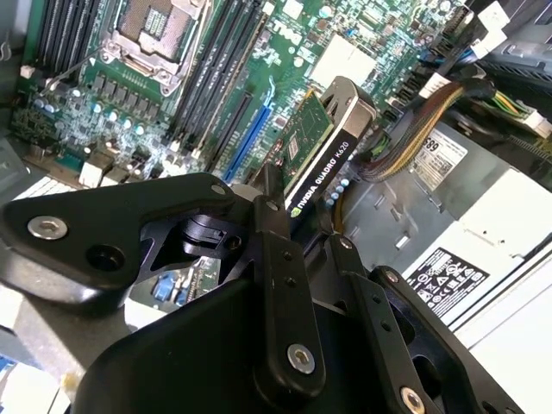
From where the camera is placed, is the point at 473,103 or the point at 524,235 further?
the point at 473,103

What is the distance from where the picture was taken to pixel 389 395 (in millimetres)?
64

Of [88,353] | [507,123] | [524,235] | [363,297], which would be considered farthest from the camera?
[507,123]

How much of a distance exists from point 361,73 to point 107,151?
0.257 meters

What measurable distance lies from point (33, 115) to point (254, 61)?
21.9 centimetres

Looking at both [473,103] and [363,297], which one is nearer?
[363,297]

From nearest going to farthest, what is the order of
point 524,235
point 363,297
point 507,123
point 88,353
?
point 88,353 → point 363,297 → point 524,235 → point 507,123

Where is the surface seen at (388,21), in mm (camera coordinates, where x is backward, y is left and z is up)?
(-291, -98, 159)

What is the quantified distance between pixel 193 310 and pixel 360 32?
297 mm

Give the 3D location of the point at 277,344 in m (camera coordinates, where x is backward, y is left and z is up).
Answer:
(-0.064, 0.000, -0.026)

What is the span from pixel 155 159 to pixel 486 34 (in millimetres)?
303

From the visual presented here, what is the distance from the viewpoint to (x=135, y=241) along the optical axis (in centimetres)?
7.3

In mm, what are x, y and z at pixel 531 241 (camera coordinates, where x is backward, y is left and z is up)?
(-228, -174, -24)

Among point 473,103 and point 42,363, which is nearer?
point 42,363

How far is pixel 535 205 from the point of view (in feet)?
0.708

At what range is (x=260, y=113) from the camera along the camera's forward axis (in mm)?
326

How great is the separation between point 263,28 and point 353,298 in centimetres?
26.8

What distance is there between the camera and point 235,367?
63mm

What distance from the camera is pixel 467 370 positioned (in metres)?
0.084

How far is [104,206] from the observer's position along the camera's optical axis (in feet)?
0.254

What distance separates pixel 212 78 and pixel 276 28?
70 millimetres

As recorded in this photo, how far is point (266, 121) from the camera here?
33.0 cm

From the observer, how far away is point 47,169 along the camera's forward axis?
320 millimetres
